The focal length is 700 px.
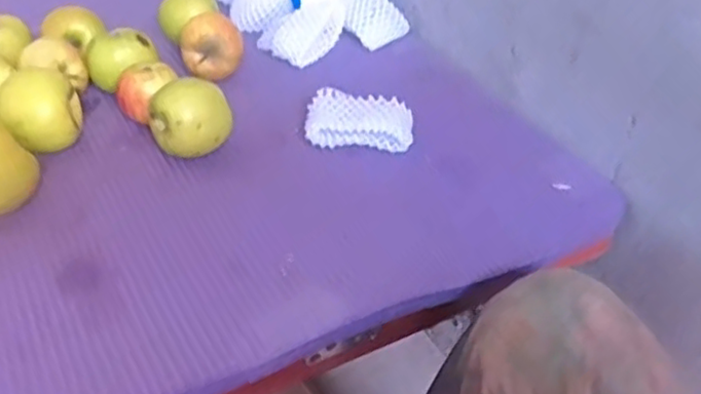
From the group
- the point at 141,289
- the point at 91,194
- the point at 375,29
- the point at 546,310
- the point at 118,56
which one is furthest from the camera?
the point at 375,29

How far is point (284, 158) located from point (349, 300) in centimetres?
17.9

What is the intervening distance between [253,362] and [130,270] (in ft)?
0.41

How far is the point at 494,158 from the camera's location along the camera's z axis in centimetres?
63.2

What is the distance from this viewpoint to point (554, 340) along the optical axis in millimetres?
412

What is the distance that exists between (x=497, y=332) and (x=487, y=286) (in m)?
0.09

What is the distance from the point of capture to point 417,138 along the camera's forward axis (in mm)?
642

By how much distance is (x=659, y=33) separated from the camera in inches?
20.72

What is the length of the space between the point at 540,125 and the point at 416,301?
261 millimetres

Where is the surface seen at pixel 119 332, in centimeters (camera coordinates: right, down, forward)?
(-15.0, 8.8, 45.6)

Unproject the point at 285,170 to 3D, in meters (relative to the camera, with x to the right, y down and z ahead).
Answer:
(-0.056, -0.023, 0.604)

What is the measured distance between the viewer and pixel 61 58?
24.93 inches

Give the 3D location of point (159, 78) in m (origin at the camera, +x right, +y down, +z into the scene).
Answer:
(-0.169, -0.105, 0.623)

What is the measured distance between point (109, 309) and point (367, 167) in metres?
0.25

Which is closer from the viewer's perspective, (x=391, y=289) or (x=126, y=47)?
(x=391, y=289)

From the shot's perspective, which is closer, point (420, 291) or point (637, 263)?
point (420, 291)

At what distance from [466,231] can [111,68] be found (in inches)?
14.28

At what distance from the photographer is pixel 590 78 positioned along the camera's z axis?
598 mm

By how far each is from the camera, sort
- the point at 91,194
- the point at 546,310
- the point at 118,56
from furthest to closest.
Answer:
the point at 118,56 → the point at 91,194 → the point at 546,310

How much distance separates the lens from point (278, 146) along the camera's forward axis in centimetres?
63.4

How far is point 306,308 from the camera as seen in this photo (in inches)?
18.79

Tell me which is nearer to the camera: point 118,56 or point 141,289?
point 141,289

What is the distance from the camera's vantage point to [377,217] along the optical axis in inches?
22.20
